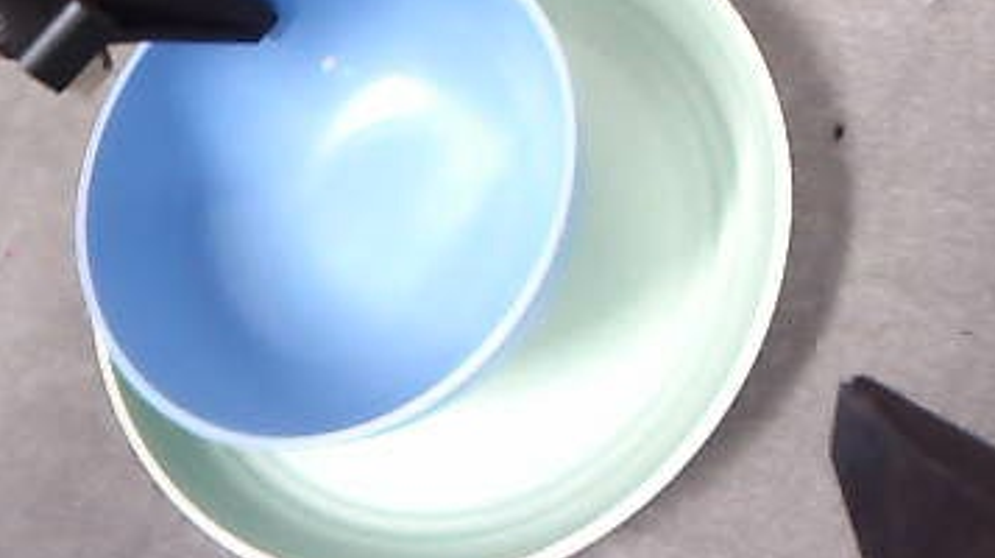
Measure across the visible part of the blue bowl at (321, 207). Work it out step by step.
Physical size ≈ 13.6 cm
Opposite edges: (124, 372), (539, 8)
Apparent size = √((539 - 124)² + (372 - 8)²) = 552 px
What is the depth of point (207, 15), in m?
0.333
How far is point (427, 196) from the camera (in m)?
0.356
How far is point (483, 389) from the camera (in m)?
0.336
